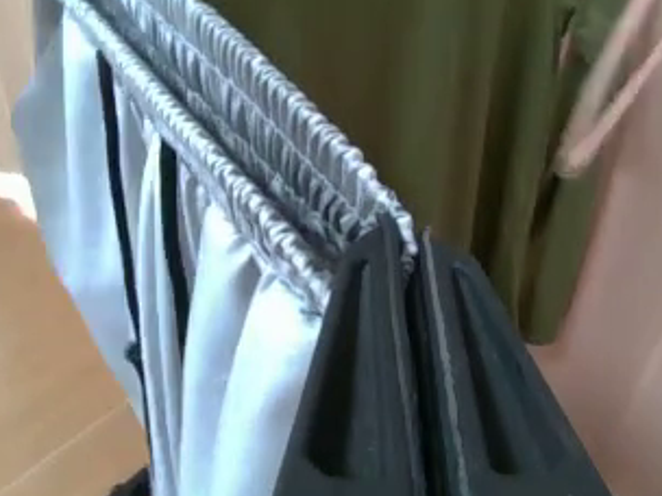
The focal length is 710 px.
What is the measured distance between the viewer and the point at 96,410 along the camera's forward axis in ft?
3.802

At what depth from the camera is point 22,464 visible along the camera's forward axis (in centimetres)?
110.0

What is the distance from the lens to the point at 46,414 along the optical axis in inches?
45.54

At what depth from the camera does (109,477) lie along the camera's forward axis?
1080 mm
